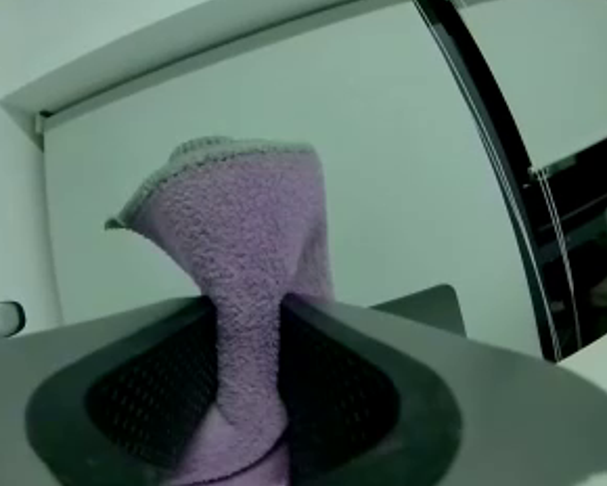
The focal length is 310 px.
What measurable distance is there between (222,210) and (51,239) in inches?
41.78

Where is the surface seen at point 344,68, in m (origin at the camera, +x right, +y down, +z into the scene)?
(0.122, -0.454, 0.755)

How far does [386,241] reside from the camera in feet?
2.55

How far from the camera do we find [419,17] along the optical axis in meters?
0.73

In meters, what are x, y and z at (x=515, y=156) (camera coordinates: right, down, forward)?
(0.601, -0.206, 0.803)

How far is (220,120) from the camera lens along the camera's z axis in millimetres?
782

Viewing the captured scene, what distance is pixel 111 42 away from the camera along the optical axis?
64.1 centimetres

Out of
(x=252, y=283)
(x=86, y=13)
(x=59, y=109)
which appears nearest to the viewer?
(x=252, y=283)

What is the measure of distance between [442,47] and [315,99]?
396 millimetres

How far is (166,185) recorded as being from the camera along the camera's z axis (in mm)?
100

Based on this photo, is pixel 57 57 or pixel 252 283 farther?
pixel 57 57

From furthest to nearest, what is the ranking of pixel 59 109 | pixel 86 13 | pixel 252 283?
1. pixel 59 109
2. pixel 86 13
3. pixel 252 283

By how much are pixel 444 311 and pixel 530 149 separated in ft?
1.89

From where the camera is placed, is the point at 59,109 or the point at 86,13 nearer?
the point at 86,13

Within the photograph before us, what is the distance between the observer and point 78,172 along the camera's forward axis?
0.82 metres

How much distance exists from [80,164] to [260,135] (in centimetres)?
58.6

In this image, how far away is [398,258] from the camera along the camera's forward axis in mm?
779

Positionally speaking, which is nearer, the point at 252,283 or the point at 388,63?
the point at 252,283

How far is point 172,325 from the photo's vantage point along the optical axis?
88mm

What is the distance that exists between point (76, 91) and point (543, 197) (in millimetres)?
1450

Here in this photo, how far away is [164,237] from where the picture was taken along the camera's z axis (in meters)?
0.10

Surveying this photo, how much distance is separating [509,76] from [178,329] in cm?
107.2

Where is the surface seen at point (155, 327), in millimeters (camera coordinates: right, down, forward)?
(-40, 25, 85)
